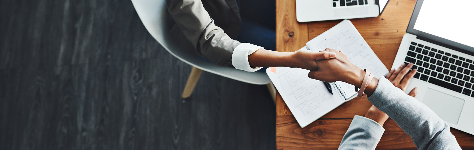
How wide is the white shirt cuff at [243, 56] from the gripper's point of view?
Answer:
approx. 8.2 cm
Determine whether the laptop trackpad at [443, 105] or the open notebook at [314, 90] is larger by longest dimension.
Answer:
the open notebook
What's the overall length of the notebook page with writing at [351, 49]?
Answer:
approx. 21.6 cm
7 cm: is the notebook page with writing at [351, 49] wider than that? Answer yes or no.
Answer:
yes
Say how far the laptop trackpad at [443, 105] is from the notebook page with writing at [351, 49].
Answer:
approx. 28.0 cm
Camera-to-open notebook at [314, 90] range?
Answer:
approx. 84.6 cm
